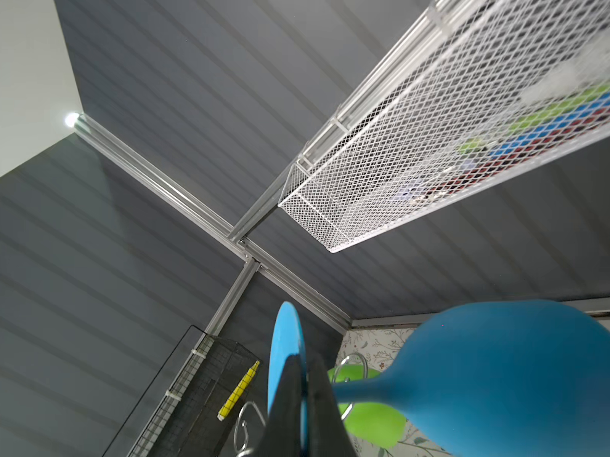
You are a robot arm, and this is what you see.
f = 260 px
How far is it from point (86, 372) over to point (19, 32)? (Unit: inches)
roughly 23.6 in

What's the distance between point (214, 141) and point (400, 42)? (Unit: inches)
roughly 15.2 in

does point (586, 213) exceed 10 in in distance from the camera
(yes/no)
yes

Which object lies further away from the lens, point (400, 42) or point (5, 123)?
point (5, 123)

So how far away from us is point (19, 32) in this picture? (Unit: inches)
roughly 16.5 in

